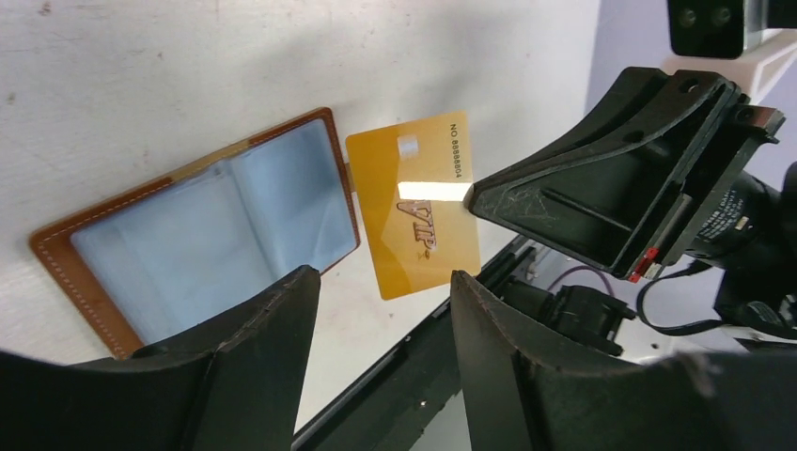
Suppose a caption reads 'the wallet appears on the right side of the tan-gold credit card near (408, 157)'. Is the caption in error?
Yes.

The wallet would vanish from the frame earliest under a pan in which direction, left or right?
Right.

